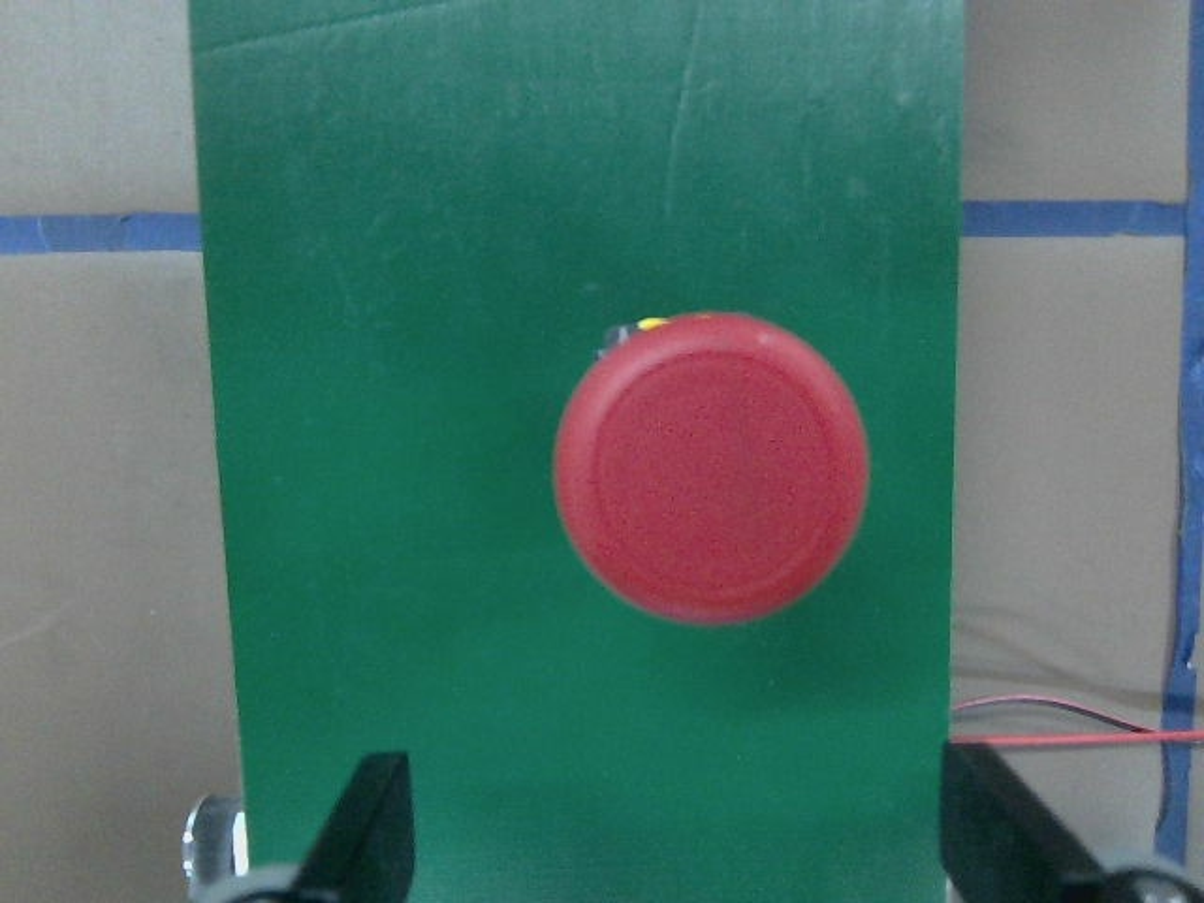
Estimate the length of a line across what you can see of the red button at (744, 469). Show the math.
Actual size ≈ 5.8 cm
Edges: (555, 469), (868, 469)
Size in the image = 868 − 555 = 313 px
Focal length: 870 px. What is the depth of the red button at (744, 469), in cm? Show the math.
Depth = focal length × actual size / size in the image = 870 × 5.8 / 313 = 16.1 cm
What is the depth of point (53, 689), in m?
0.25
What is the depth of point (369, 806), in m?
0.13
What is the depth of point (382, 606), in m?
0.18
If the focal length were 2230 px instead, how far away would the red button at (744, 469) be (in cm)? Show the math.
Depth = focal length × actual size / size in the image = 2230 × 5.8 / 313 = 41.3 cm
